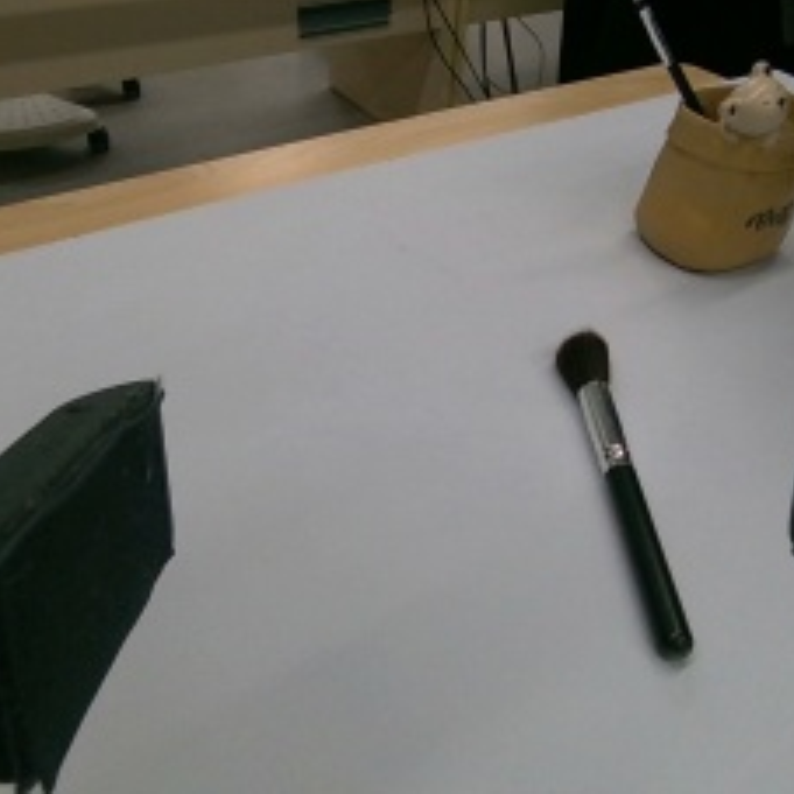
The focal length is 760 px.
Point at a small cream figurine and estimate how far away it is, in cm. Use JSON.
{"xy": [753, 106], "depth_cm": 34.5}
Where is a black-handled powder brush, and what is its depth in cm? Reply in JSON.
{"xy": [585, 348], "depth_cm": 33.1}
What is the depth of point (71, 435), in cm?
8.3
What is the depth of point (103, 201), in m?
0.488
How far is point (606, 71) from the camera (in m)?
1.471
